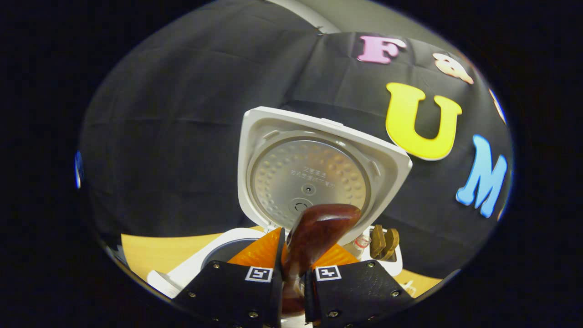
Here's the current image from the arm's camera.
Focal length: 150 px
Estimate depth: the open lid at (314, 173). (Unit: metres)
0.189 metres

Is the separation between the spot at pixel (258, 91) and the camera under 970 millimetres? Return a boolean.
True

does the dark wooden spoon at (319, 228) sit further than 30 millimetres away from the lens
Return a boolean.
True

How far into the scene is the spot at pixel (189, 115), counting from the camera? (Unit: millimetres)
595 millimetres

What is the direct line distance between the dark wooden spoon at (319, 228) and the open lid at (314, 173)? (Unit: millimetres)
132 millimetres

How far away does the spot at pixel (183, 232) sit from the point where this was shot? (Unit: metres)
0.690 metres

